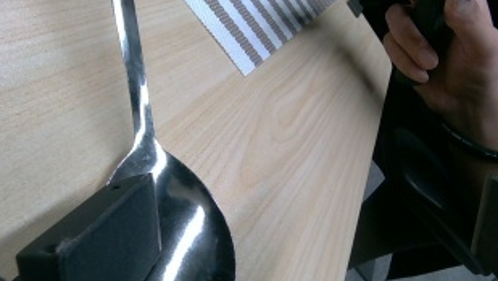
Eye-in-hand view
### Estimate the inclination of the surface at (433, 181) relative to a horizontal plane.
Approximately 7°

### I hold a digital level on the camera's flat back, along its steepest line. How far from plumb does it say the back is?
Approximately 37°

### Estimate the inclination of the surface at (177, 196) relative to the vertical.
Approximately 86°

